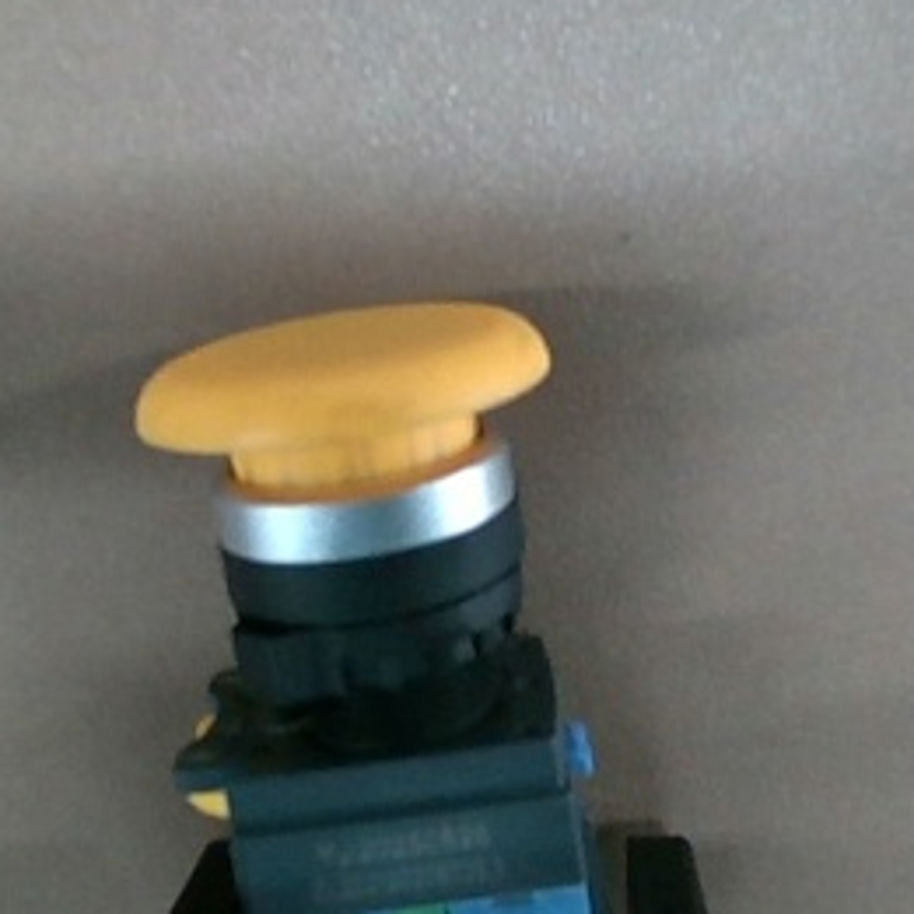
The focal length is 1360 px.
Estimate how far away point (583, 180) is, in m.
0.148
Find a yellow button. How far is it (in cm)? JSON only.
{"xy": [344, 400], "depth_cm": 13.1}
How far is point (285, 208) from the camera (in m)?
0.147
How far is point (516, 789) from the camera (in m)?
0.133
